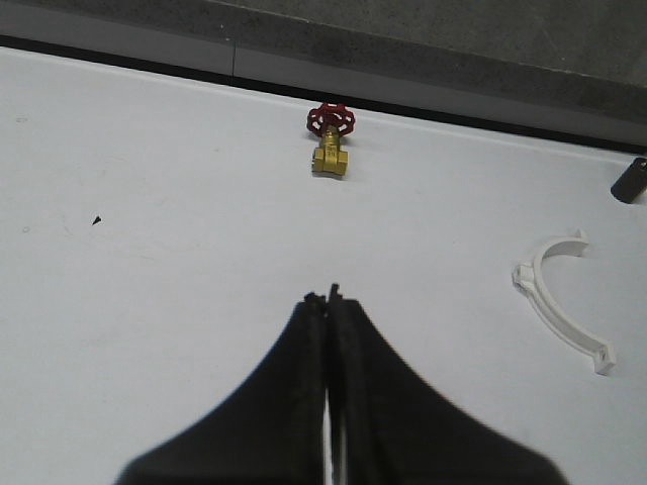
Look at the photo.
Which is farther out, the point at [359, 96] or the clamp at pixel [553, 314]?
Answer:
the point at [359, 96]
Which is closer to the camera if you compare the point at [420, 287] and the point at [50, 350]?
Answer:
the point at [50, 350]
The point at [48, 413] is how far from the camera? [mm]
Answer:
around 309 mm
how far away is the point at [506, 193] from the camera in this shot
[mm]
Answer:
around 545 mm
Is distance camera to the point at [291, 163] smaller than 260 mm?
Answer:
no
